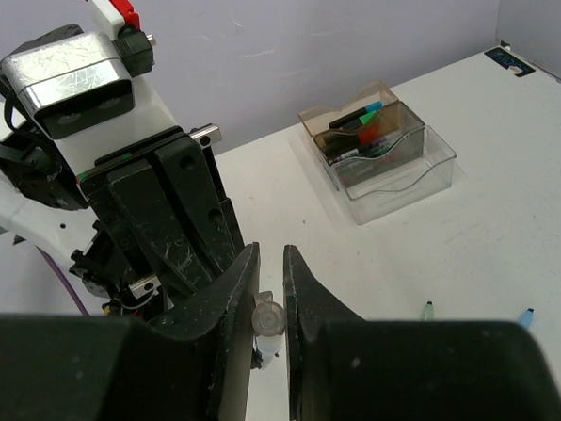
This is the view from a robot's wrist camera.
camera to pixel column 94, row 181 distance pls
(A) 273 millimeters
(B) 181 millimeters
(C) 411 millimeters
B
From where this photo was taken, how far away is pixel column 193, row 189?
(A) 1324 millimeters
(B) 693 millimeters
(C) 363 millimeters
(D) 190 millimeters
D
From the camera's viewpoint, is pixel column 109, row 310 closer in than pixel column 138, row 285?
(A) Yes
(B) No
B
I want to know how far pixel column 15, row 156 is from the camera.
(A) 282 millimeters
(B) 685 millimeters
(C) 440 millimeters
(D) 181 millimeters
A
